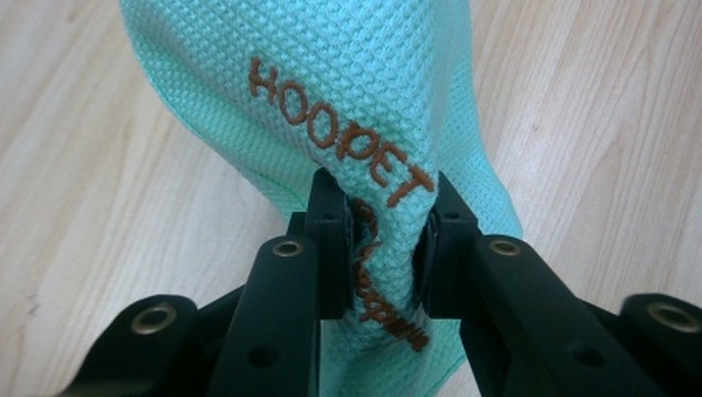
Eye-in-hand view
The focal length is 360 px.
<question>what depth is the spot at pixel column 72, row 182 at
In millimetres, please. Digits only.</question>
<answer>184</answer>
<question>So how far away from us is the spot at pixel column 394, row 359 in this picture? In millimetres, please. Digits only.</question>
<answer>95</answer>
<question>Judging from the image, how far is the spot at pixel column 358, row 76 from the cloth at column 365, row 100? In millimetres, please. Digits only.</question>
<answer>5</answer>
